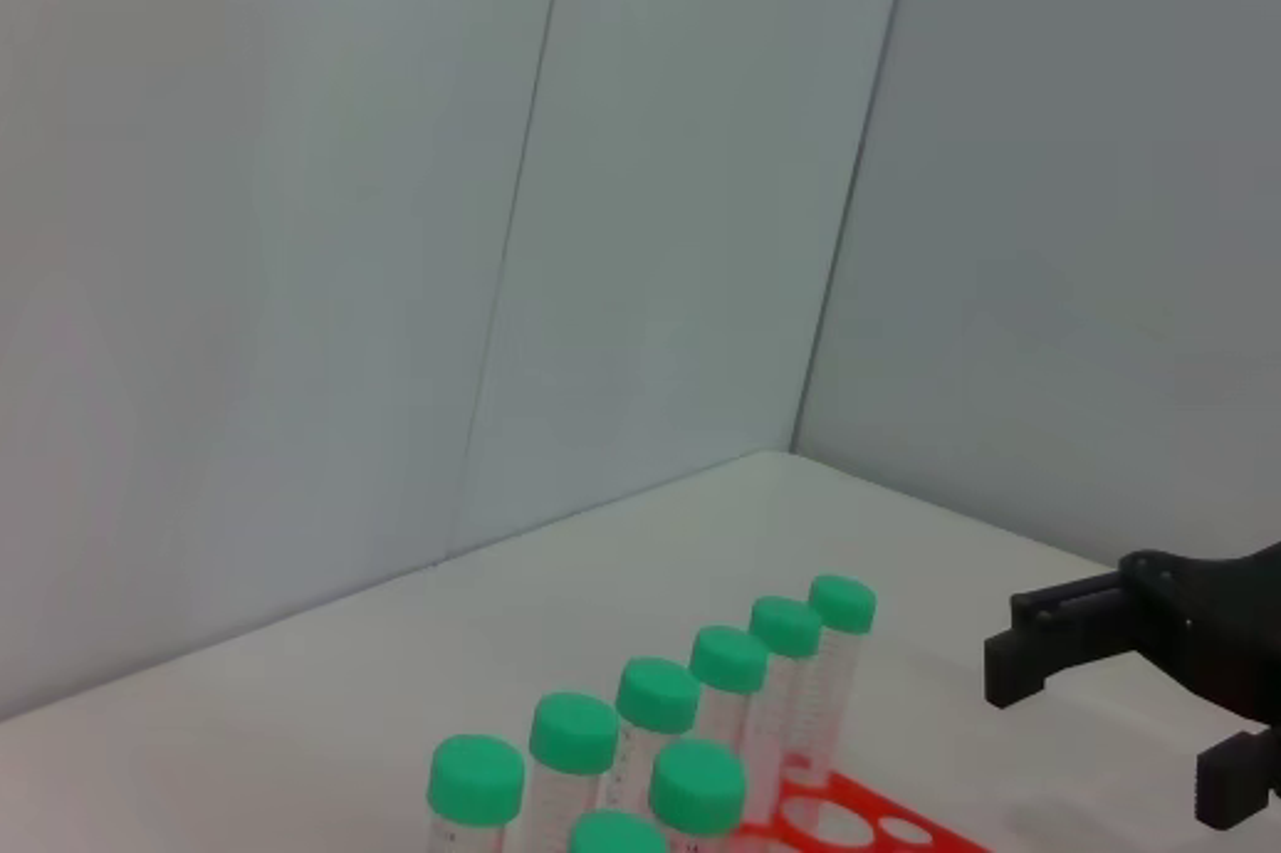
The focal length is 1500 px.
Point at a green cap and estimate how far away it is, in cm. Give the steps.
Location: (478, 772)
Opposite edges: (432, 776), (520, 786)
Apparent span = sqrt((520 - 432)^2 + (786 - 776)^2) = 89 px
Real span: about 1.9 cm
Distance from the camera = focal length * real span / apparent span = 1500 * 1.9 / 89 = 32.0 cm
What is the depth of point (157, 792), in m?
0.496
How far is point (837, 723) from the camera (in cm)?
47.4
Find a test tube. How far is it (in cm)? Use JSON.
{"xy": [572, 728], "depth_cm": 34.5}
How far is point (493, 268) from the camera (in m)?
0.701
